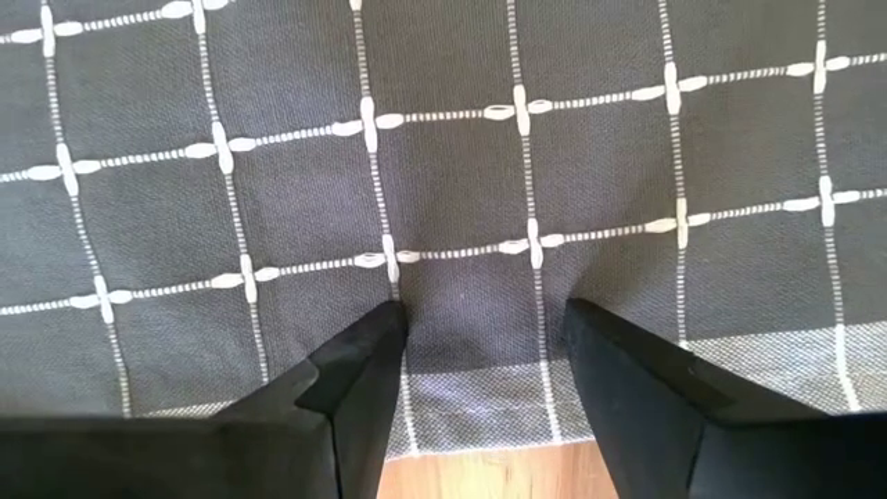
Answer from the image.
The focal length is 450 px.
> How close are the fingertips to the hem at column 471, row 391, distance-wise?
1.6cm
